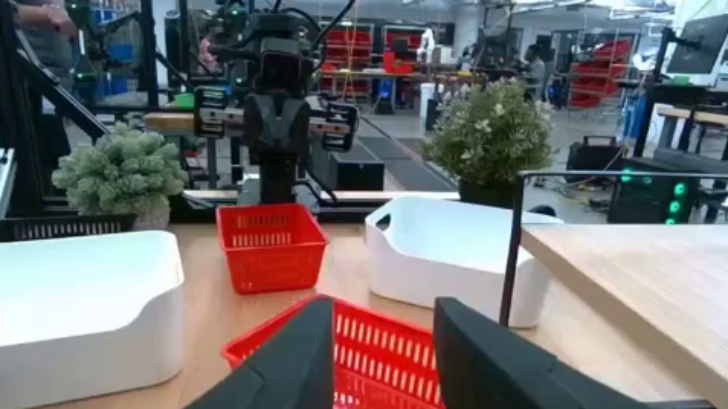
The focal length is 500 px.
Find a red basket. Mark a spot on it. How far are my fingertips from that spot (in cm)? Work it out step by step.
Where the fingertips would meet: at (394, 325), depth ~ 10.9 cm
Red basket: at (280, 261), depth ~ 53.2 cm
Forward = object depth - fingertip depth = 53.2 - 10.9 = 42.3 cm
Right of the fingertips ~ -8.2 cm
Down from the fingertips ~ 0.4 cm
Total distance = sqrt(forward**2 + right**2 + down**2) = sqrt(42.3**2 + (-8.2)**2 + 0.4**2) = 43.1 cm
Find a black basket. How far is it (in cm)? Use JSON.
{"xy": [87, 225], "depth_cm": 60.4}
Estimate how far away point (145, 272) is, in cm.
48.2
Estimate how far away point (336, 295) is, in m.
0.541
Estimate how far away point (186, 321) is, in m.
0.478
